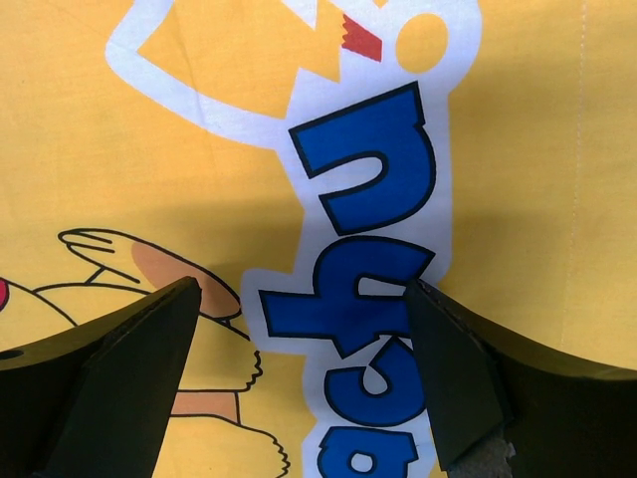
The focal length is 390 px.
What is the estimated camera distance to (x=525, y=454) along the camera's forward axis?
0.227ft

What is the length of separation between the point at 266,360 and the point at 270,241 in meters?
0.057

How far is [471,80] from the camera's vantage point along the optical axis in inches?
4.73

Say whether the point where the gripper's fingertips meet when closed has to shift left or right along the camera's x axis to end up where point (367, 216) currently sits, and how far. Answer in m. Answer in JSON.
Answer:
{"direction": "right", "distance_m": 0.024}

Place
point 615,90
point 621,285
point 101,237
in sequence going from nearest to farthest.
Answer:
point 615,90 → point 621,285 → point 101,237

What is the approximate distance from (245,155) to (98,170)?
60mm

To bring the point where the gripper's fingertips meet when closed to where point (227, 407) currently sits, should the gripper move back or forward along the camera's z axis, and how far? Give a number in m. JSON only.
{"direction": "forward", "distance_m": 0.036}

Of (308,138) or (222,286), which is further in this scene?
(222,286)

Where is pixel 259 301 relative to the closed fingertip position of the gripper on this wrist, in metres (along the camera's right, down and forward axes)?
(-0.018, 0.007, 0.011)

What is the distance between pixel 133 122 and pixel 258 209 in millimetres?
54

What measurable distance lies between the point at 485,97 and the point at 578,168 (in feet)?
0.128

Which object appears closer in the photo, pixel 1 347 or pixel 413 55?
pixel 413 55

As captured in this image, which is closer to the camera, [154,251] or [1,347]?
[154,251]

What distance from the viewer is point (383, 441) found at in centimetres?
17.9

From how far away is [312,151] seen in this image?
0.135 metres

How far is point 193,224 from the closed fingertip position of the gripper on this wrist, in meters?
0.049

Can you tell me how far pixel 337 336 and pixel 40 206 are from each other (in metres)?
0.133

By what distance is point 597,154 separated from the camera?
0.123 m

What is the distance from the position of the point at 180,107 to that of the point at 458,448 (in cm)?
13.5

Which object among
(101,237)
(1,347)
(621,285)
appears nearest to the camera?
(621,285)

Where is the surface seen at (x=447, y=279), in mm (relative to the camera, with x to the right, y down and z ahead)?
(48, 13, 145)

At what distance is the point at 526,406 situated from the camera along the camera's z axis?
6.6 cm

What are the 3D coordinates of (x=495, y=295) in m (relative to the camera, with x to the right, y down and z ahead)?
(0.066, 0.019, 0.145)

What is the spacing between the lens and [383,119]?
128mm

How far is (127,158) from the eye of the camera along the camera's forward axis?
14.5 centimetres

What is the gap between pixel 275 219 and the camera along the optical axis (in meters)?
0.146

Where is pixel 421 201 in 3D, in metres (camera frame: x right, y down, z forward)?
(0.036, -0.015, 0.136)
